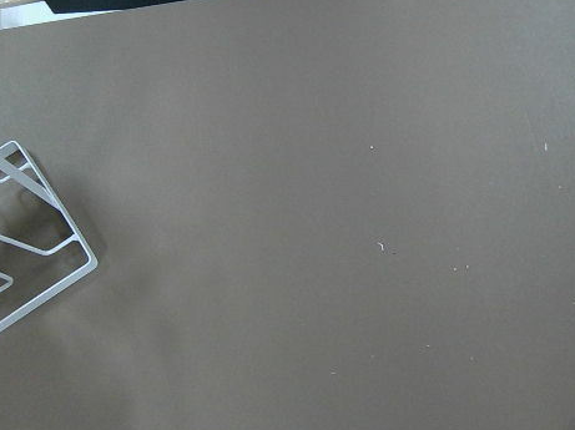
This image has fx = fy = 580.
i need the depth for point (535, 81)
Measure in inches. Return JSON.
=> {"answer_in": 19.4}
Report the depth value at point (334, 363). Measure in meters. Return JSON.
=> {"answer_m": 0.434}
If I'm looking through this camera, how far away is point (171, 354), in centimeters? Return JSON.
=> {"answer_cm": 44.6}
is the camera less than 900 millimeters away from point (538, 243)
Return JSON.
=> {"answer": true}
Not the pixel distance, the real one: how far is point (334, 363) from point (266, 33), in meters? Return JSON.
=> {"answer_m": 0.297}
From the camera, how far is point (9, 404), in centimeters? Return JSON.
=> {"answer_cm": 44.3}
